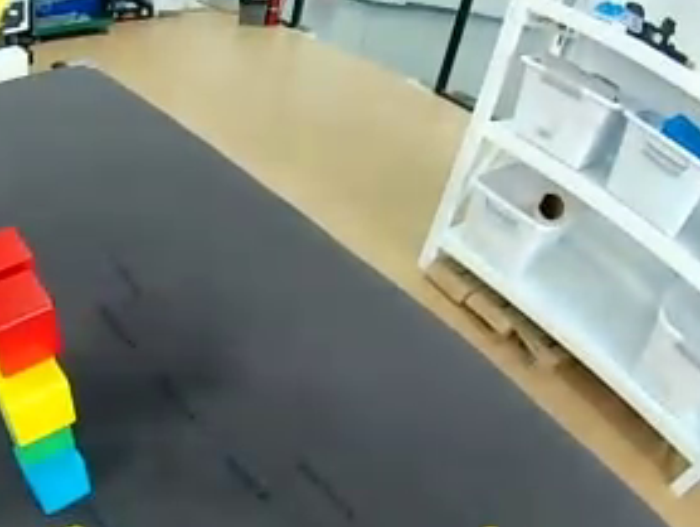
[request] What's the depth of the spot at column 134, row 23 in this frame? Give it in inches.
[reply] 134.4
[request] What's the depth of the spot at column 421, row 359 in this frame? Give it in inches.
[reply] 15.4
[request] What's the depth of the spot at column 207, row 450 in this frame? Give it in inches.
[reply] 11.3
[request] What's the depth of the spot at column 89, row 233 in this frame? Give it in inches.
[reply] 16.5
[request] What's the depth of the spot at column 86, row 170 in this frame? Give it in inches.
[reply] 19.6
